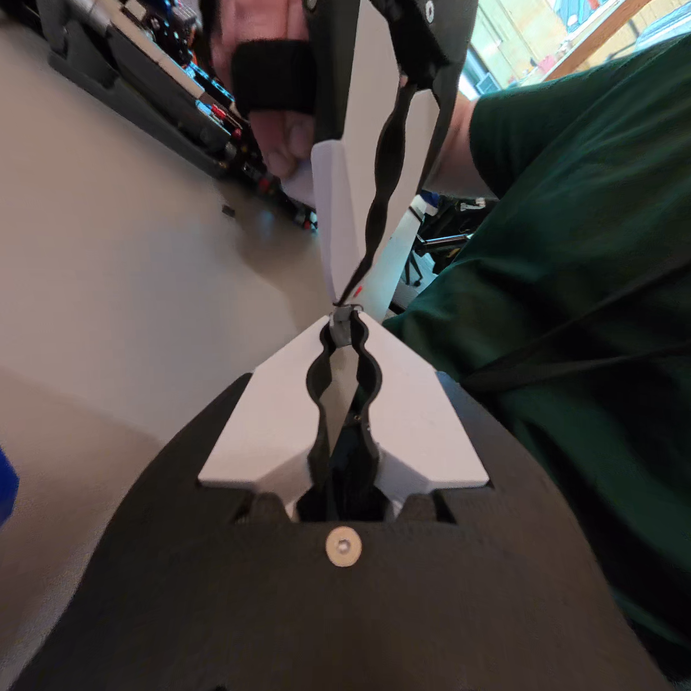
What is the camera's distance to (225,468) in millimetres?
66

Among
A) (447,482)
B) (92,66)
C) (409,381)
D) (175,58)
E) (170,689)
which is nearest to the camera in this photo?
(170,689)

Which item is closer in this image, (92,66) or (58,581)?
(58,581)

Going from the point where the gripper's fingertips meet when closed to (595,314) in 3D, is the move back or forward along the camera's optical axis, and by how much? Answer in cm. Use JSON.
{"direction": "forward", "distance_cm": 3.1}

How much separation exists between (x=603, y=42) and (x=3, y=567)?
15.488 ft

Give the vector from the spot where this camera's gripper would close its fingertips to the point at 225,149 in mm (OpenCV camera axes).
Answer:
(-92, -134, 69)

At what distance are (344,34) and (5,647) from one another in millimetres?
189

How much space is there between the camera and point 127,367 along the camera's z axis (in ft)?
0.390

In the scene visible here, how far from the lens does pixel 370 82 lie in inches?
4.00

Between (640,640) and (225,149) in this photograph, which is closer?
(640,640)

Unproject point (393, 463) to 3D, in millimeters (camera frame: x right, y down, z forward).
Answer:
(11, 27, 67)

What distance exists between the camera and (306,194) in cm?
13.3

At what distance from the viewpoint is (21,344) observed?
0.101 meters

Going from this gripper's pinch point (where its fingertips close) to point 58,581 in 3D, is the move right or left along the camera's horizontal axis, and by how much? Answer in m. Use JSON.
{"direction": "left", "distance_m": 0.080}

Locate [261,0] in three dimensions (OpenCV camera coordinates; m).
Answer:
(-0.030, -0.122, 0.103)

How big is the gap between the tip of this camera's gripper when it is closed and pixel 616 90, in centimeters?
28.8

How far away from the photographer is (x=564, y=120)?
263 mm

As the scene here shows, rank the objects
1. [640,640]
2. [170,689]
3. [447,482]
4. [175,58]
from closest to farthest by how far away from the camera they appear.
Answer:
[170,689] → [447,482] → [640,640] → [175,58]

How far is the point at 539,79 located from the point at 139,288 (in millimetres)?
6535

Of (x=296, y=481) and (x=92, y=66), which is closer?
(x=296, y=481)

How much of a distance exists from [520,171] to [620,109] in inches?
3.24

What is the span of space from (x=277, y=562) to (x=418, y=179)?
156 millimetres

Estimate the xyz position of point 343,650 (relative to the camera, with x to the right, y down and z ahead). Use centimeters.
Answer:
(0.0, 4.1, 3.9)

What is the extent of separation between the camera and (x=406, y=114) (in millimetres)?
121

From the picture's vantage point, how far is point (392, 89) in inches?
4.30

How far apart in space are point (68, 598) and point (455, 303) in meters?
0.265

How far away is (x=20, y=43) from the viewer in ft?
0.541
